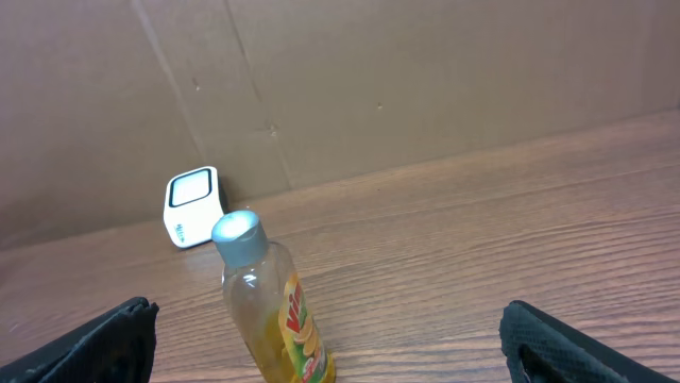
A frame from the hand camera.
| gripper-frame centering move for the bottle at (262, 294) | Left by 48 mm and down by 80 mm. |
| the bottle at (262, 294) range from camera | 219 mm. |
